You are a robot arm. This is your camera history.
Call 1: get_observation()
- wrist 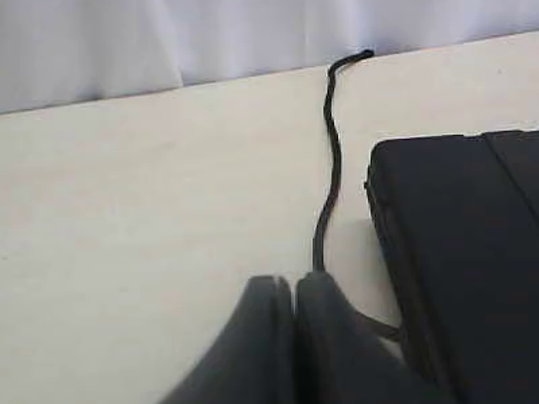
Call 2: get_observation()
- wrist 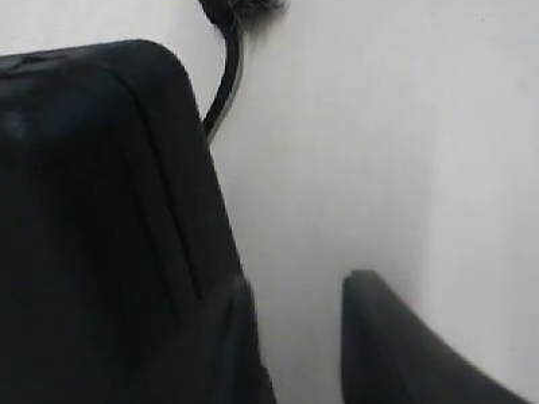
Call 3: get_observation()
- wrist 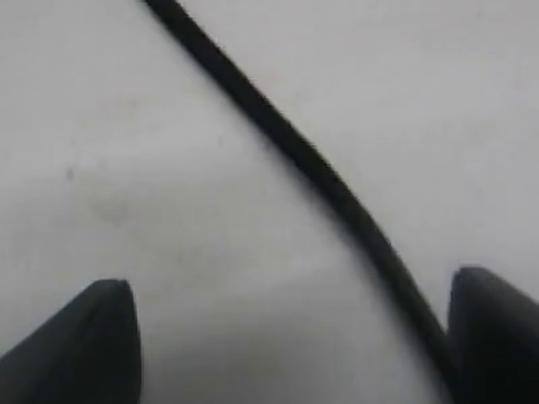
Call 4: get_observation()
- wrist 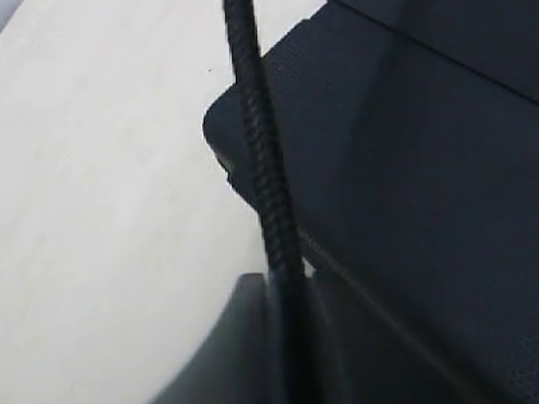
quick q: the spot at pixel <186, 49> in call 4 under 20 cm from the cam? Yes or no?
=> no
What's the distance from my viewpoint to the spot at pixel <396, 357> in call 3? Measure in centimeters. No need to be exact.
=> 19 cm
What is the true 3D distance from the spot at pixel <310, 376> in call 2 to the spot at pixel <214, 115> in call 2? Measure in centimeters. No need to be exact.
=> 16 cm
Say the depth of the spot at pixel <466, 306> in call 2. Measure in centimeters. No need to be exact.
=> 28 cm
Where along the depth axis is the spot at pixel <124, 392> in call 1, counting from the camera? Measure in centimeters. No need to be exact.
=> 36 cm
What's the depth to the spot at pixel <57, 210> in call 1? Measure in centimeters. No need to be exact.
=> 51 cm
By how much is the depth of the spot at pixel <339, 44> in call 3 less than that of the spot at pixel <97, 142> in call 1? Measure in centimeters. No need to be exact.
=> 40 cm
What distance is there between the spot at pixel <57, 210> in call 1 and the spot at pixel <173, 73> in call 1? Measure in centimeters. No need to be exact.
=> 22 cm
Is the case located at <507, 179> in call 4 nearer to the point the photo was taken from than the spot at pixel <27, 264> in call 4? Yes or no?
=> yes
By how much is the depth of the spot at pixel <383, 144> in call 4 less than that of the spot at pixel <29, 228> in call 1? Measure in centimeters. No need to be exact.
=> 29 cm
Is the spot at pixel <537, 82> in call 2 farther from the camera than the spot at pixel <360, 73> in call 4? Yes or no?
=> yes
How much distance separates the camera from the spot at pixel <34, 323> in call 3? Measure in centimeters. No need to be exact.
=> 18 cm
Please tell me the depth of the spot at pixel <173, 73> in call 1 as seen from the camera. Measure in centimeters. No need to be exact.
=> 67 cm
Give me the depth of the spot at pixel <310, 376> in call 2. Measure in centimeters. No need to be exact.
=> 30 cm
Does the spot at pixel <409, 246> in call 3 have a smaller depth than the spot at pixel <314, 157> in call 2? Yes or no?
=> yes
